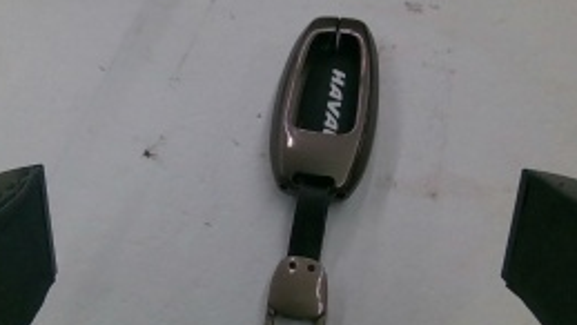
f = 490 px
the glossy bronze-grey oval key fob near (326, 101), width
(in inches) Digits only. Answer: 1.5
If I'm looking through this camera, how far away is the glossy bronze-grey oval key fob near (326, 101)? (in inches) Digits only. Answer: 7.8
